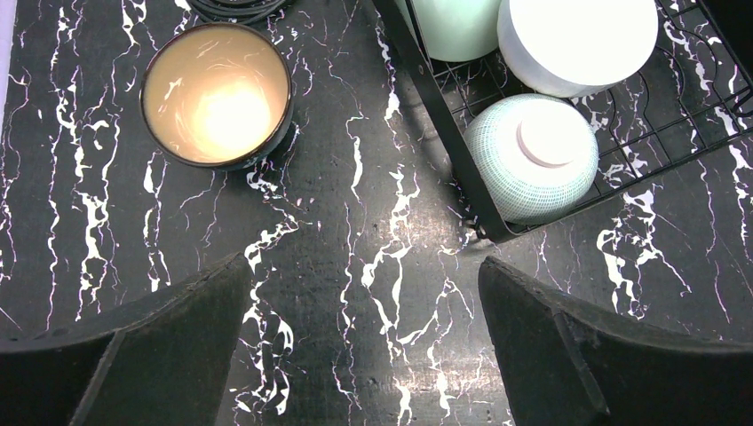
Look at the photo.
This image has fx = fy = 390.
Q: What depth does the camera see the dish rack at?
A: 36.2 cm
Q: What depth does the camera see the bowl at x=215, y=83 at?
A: 30.6 cm
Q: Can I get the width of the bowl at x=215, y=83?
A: 12.1 cm
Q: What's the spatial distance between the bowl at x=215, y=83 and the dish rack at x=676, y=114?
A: 42.0 cm
